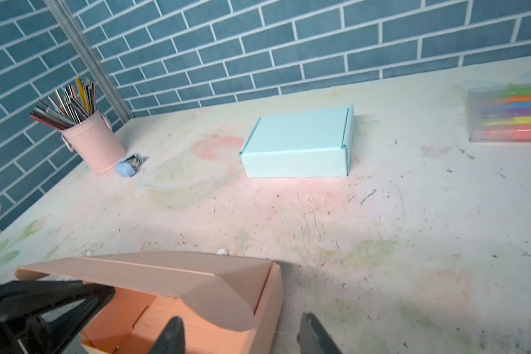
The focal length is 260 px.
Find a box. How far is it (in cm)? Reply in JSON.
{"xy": [297, 145], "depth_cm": 36.1}
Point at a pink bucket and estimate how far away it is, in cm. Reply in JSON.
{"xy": [90, 137], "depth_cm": 58.0}
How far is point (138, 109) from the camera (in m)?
0.889
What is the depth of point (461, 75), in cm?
42.6
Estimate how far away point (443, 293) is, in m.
0.214
